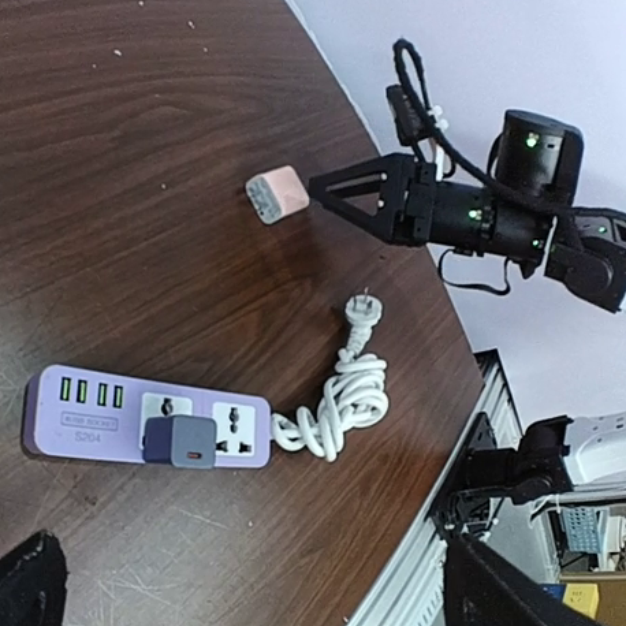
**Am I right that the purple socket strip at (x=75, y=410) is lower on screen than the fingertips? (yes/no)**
No.

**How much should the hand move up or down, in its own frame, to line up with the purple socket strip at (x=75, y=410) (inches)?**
Go 2.0 in down.

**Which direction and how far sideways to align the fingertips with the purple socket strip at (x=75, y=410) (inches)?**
Just about 3.8 in left.

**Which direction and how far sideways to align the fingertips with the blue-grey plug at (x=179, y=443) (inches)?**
Just about 1.5 in left.

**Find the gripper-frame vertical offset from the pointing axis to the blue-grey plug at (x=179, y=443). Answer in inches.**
Shift 2.5 in down.

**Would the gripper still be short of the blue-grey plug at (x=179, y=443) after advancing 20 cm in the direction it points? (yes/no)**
no

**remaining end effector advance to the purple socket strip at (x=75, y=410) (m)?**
About 0.129 m, forward only.

